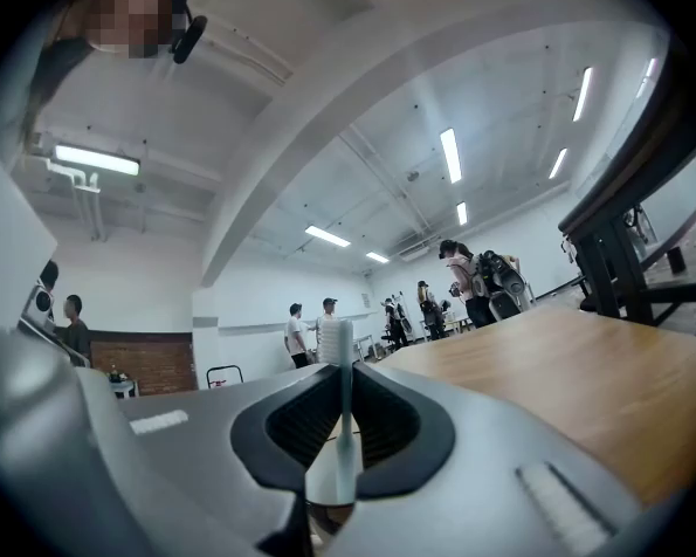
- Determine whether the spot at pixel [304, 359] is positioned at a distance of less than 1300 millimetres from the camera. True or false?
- False.
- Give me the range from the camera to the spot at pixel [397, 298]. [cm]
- I'd say 485.6 centimetres.
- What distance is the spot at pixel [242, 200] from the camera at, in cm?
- Approximately 122.2 centimetres.
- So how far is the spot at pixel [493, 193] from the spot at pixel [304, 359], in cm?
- About 567.2 centimetres, straight-line.
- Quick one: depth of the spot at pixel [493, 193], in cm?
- The depth is 351.4 centimetres.
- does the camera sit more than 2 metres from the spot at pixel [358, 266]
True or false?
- True.
